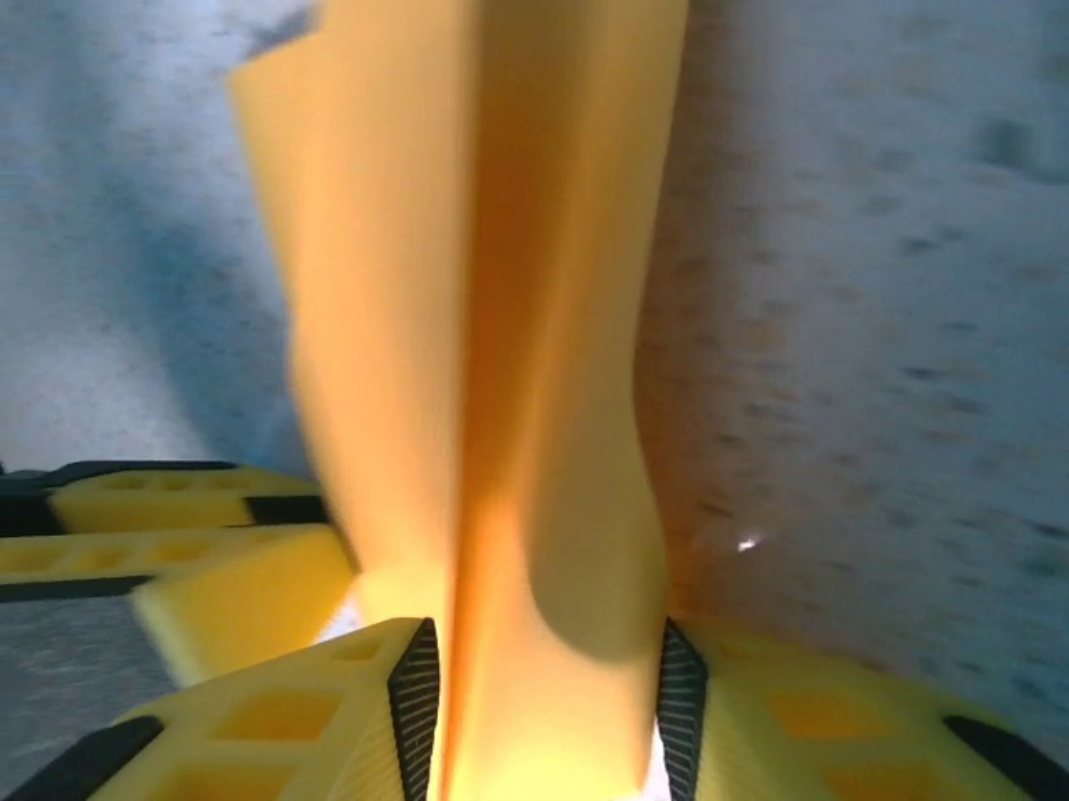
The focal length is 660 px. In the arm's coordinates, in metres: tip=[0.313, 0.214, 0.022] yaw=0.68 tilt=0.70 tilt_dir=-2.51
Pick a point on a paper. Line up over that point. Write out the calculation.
Paper: at (503, 334)
Where the gripper would land: (578, 621)
Gap right in the picture ≈ -0.015 m
Gap up in the picture ≈ 0.042 m
Picture right, in the arm's axes = (cos(yaw), sin(yaw)) = (cos(0.68), sin(0.68)) = (0.778, 0.629)
Picture up, in the arm's axes = (-sin(yaw), cos(yaw)) = (-0.629, 0.778)
Move = gap right · picture right + gap up · picture up = -0.015 · (0.778, 0.629) + 0.042 · (-0.629, 0.778) = (-0.038, 0.023) m
Goal = tip + move = (0.313, 0.214) + (-0.038, 0.023) = (0.275, 0.237) m
Distance to move = √((-0.038)² + 0.023²) = 0.044 m
Lined up before moving (within 0.02 m)? 0.044 ≥ 0.02, so no
